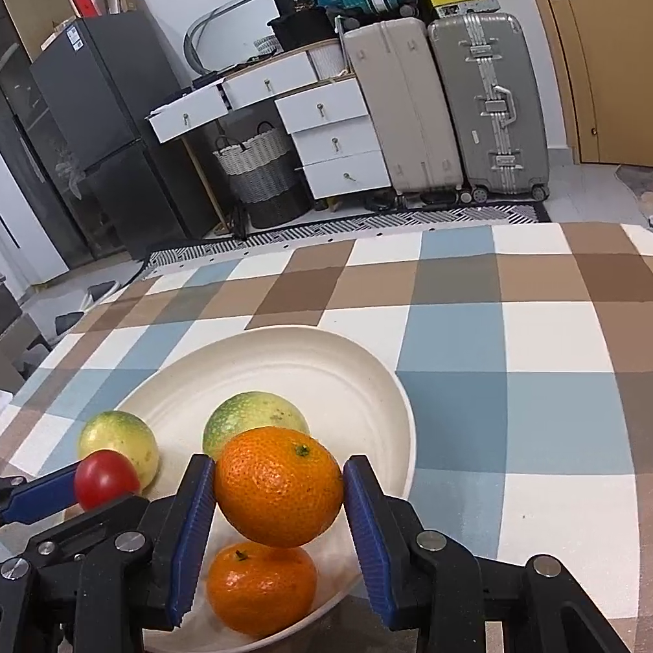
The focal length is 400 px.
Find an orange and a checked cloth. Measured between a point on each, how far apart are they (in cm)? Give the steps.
Orange: pixel (279, 483), depth ~ 10.7 cm
Checked cloth: pixel (596, 407), depth ~ 15.0 cm
Difference in the image plane ~ 15.7 cm
Depth difference = 15.0 - 10.7 = 4.3 cm
Straight-line distance = sqrt(difference in the image plane**2 + depth difference**2) = sqrt(15.7**2 + 4.3**2) = 16.3 cm
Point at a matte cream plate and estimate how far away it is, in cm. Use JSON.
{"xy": [355, 405], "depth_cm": 20.5}
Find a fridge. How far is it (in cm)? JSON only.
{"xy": [106, 71], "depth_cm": 137.1}
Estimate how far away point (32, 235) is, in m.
2.550
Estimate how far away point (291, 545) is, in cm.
11.3
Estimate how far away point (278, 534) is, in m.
0.109
